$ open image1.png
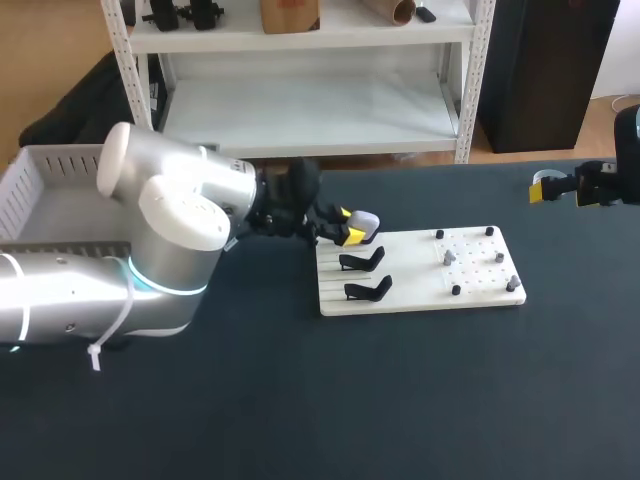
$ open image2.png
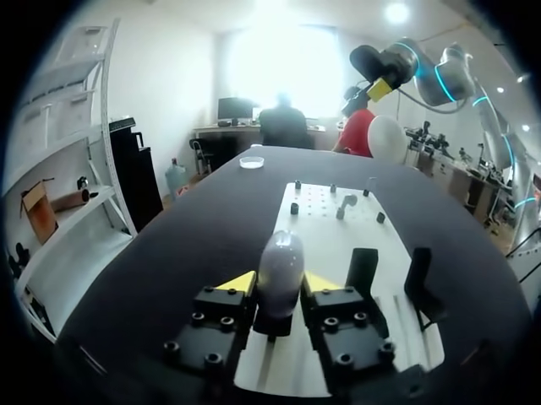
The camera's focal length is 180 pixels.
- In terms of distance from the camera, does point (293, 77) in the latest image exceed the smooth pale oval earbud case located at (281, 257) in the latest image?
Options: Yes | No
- Yes
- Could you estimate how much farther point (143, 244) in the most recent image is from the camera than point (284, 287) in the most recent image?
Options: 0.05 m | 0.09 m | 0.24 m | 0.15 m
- 0.09 m
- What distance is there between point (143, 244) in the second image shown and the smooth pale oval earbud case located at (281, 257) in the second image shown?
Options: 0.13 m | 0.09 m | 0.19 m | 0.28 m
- 0.19 m
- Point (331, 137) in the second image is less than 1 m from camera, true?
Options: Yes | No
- No
